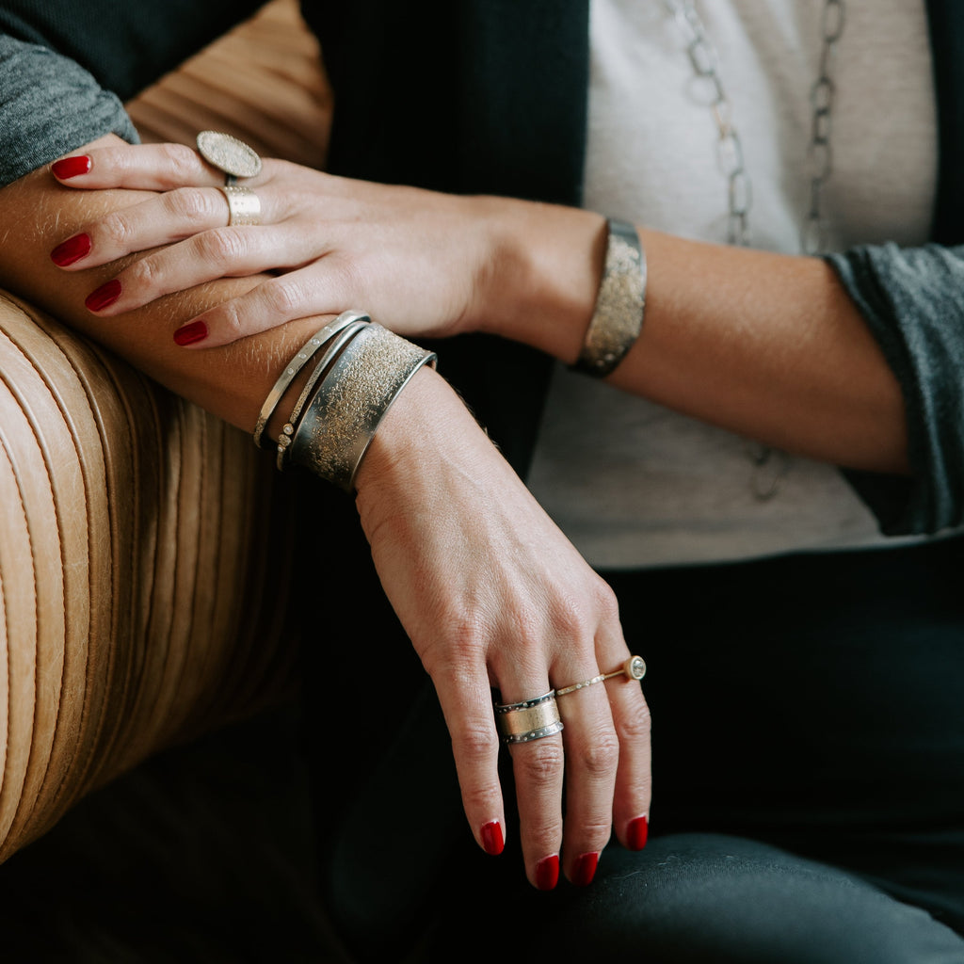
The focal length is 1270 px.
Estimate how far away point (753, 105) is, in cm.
55.9
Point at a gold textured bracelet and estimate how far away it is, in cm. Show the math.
Position in the image: (355, 403)
Edge pixels: (311, 469), (397, 335)
Size in pixels = sqrt((397 - 311)^2 + (469 - 335)^2) = 159 px
Actual size ≈ 5.6 cm
Depth = focal length * actual size / size in pixels = 1270 * 5.6 / 159 = 44.7 cm
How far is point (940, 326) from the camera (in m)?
0.498
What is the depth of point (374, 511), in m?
0.449
